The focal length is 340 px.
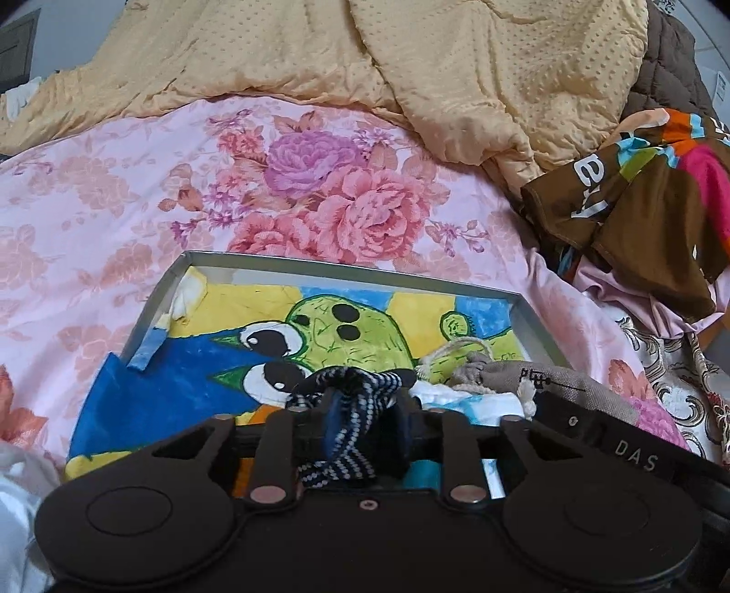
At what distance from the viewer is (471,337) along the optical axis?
324 millimetres

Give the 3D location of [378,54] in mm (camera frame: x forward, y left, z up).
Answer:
(466, -16, 454)

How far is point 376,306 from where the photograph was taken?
0.326m

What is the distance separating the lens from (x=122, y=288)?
234 millimetres

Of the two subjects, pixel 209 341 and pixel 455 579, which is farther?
pixel 209 341

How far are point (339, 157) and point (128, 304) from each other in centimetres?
32.7

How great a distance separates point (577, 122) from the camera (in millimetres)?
429

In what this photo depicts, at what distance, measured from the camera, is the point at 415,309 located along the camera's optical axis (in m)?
0.334

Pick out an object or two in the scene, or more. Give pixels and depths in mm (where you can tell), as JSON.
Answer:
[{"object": "brown printed cloth", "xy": [638, 219], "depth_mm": 334}, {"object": "shallow grey tray", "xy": [151, 314], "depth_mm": 222}, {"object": "black-and-white striped sock", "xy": [351, 428]}, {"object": "beige knit sock", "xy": [547, 378], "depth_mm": 181}, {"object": "yellow dotted quilt", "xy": [410, 59], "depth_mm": 476}]

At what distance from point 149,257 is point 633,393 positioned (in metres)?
0.488

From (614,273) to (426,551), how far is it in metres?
0.451

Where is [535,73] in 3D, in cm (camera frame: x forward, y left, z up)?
(49.1, -32.9, 48.0)

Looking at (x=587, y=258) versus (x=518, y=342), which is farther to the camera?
(x=587, y=258)

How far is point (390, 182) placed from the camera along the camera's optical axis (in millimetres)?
438

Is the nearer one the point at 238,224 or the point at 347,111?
the point at 238,224

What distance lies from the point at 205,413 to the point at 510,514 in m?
0.207

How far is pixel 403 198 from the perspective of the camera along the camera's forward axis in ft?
1.417

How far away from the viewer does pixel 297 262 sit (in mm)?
312
